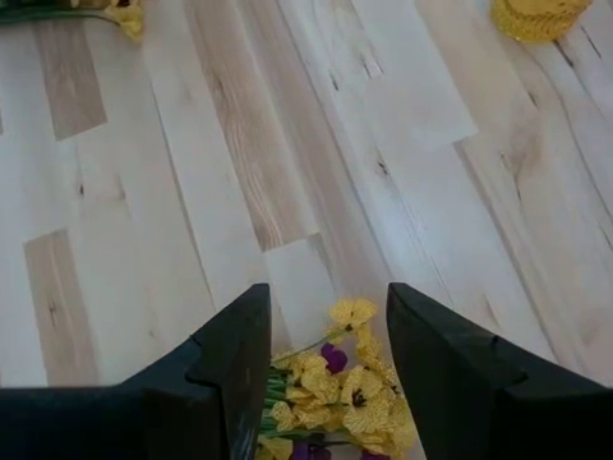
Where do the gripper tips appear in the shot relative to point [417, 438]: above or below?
above
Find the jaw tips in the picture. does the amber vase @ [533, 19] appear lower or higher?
higher
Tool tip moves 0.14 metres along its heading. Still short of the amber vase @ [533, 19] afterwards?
yes
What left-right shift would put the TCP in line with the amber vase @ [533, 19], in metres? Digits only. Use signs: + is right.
0.157
